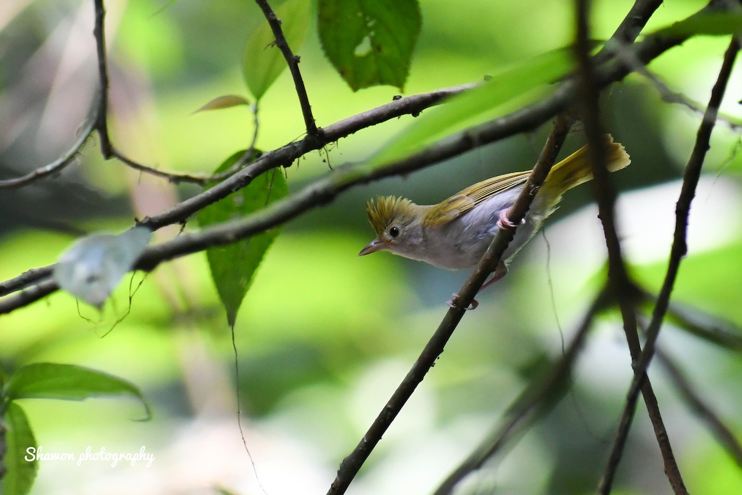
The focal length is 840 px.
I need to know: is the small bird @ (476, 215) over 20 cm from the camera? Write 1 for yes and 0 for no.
1
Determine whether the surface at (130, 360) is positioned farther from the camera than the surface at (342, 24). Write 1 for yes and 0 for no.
1
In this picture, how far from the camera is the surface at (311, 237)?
about 46.6 cm
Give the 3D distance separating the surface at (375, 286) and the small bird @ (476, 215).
about 13.2 cm
